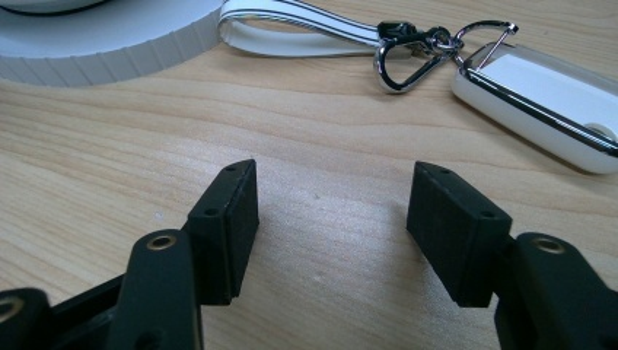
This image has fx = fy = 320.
Q1. depth from camera for pixel column 515, row 290
(in inches) Tell me briefly.
A1. From the viewpoint of this photo, pixel column 515, row 290 is 2.4 inches away.

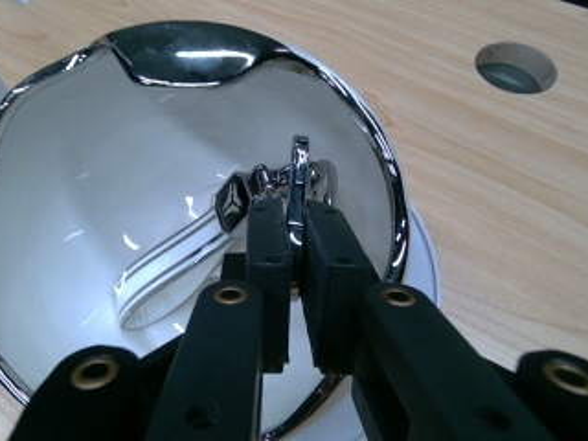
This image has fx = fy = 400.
Q2. depth from camera for pixel column 392, row 252
(in inches) Tell me briefly.
A2. From the viewpoint of this photo, pixel column 392, row 252 is 4.0 inches away.

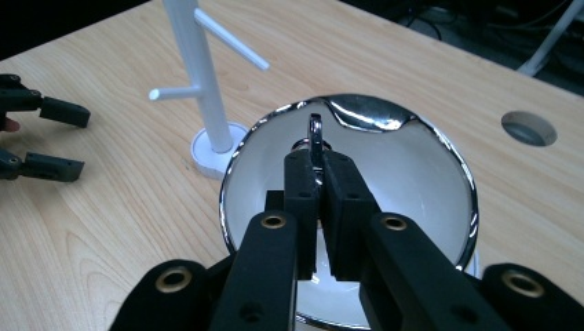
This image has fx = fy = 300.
Q3. depth from camera for the shiny bowl @ column 441, row 148
(in inches) Tell me briefly.
A3. From the viewpoint of this photo, the shiny bowl @ column 441, row 148 is 6.0 inches away.

